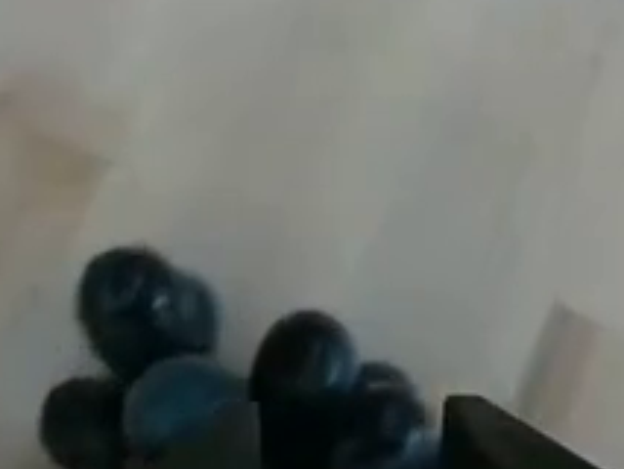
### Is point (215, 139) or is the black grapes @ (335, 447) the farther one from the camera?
point (215, 139)

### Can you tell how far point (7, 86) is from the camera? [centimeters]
17.6

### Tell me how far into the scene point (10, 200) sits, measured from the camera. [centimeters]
17.2

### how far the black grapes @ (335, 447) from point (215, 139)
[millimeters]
69

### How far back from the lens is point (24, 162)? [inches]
6.8

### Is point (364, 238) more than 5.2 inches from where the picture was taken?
Yes.

